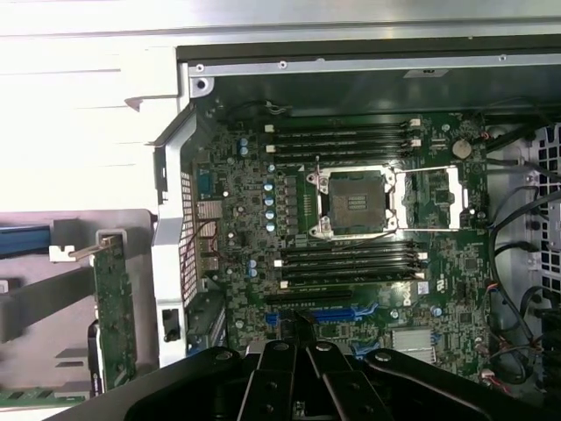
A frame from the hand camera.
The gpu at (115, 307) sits 31.8 cm from the camera.
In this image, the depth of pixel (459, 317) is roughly 36.9 cm.
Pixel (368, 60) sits 21.0 cm from the camera.
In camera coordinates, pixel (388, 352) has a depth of 10.5 cm.
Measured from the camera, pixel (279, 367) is 9.4 cm away.
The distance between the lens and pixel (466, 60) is 21.4 cm.
